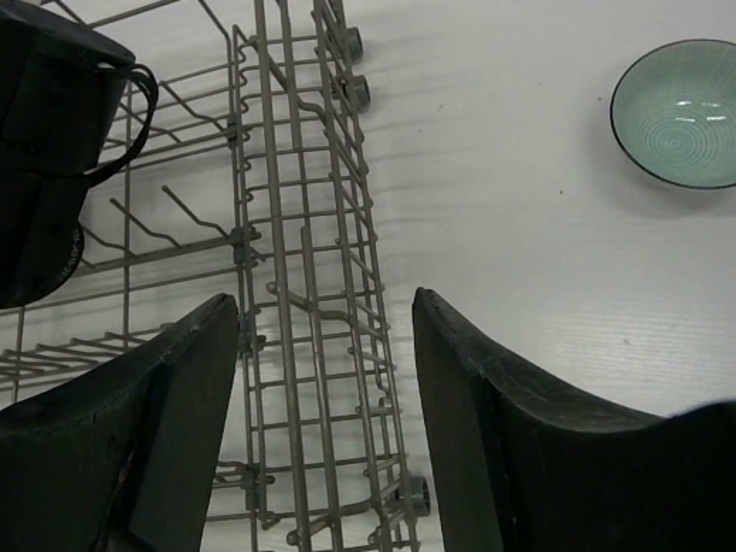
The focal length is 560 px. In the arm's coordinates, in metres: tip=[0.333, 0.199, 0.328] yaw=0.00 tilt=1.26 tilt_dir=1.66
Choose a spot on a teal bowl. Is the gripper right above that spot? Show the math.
Teal bowl: at (702, 109)
Going straight down, the gripper lands at: (449, 394)
Error right in the picture ≈ 0.200 m
Error up in the picture ≈ 0.189 m
Picture right, in the arm's axes = (cos(yaw), sin(yaw)) = (cos(0.00), sin(0.00)) = (1.000, 0.000)
Picture up, in the arm's axes = (-sin(yaw), cos(yaw)) = (0.000, 1.000)
Move = error right × picture right + error up × picture up = 0.200 × (1.000, 0.000) + 0.189 × (0.000, 1.000) = (0.200, 0.189) m
Target = tip + move = (0.333, 0.199) + (0.200, 0.189) = (0.533, 0.388) m
Length of the move = √(0.200² + 0.189²) = 0.275 m
Lined up (within 0.02 m)? 0.275 ≥ 0.02, so no
